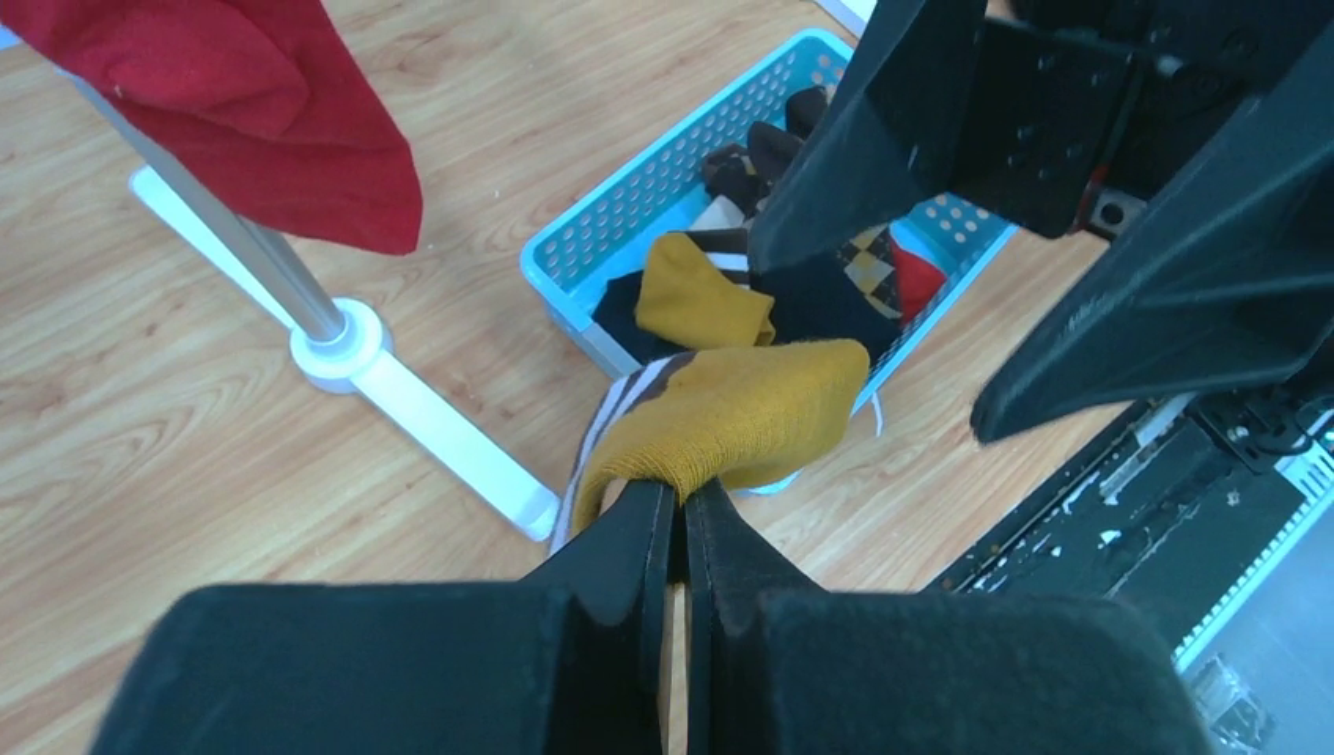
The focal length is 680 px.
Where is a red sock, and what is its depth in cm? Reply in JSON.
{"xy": [228, 74], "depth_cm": 19.9}
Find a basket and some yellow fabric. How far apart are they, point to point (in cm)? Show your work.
Basket: pixel (650, 200), depth ≈ 47.9 cm
Yellow fabric: pixel (697, 310), depth ≈ 44.1 cm
Gap across the image ≈ 8.8 cm
Depth gap = 47.9 − 44.1 = 3.8 cm
Straight-line distance = √(gap across the image² + depth gap²) = √(8.8² + 3.8²) = 9.6 cm
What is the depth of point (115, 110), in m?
0.207
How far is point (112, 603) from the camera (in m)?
0.390
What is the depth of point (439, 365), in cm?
46.0
